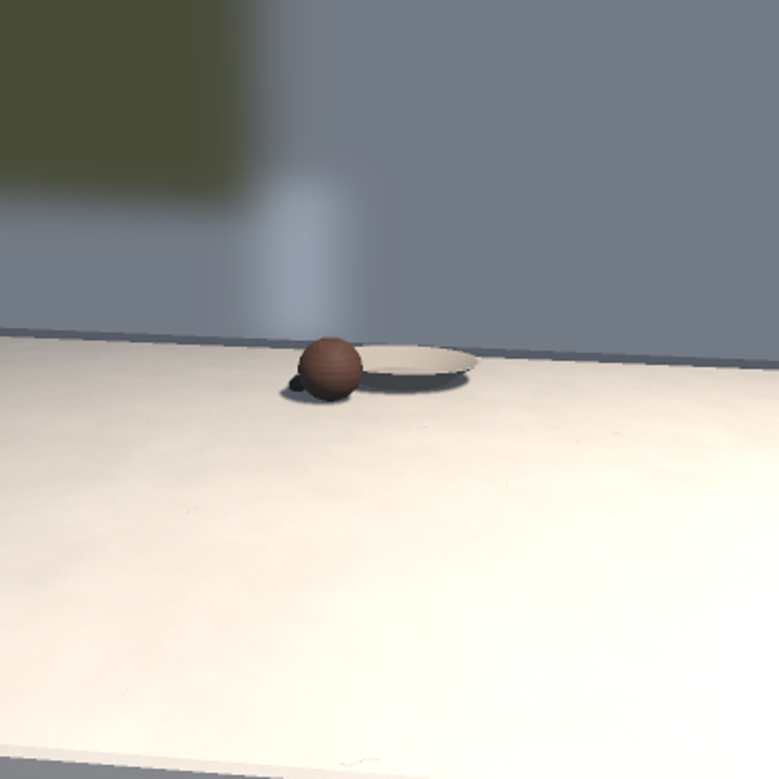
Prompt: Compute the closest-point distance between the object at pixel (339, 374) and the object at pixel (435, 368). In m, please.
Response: approx. 0.006 m

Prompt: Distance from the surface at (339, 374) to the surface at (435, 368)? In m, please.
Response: approx. 0.182 m

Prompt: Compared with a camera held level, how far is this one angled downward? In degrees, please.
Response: approx. 13 deg

